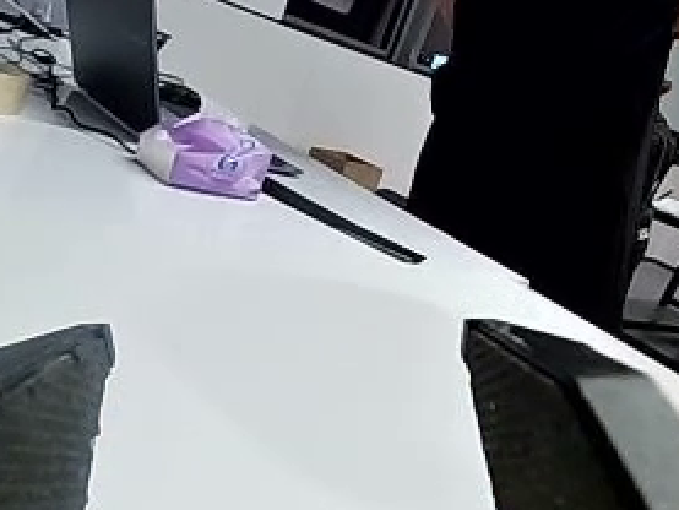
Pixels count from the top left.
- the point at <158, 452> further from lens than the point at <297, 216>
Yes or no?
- No
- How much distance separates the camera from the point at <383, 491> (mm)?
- About 360 millimetres
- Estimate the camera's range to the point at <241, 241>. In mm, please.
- About 677 millimetres
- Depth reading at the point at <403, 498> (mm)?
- About 359 millimetres
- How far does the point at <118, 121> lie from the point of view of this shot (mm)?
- About 995 millimetres
